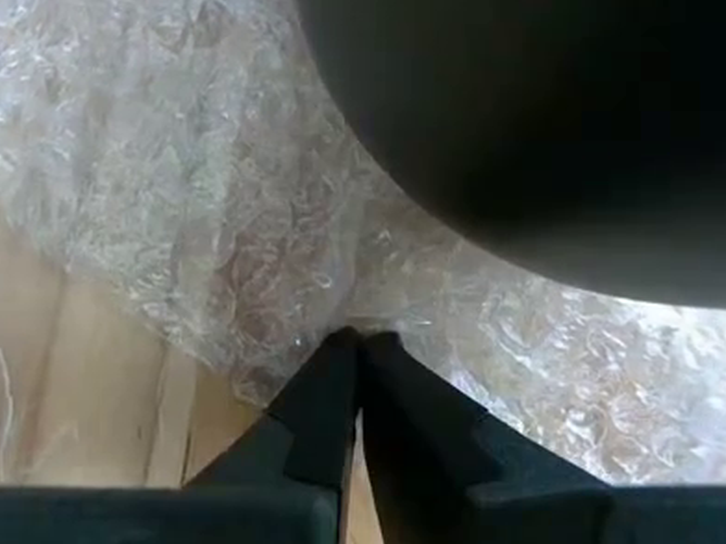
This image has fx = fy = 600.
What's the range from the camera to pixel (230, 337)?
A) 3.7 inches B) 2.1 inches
A
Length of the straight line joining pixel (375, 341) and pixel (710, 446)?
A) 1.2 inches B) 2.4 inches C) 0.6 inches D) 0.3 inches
B
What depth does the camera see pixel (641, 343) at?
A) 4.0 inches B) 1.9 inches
A
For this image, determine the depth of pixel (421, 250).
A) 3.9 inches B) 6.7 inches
A
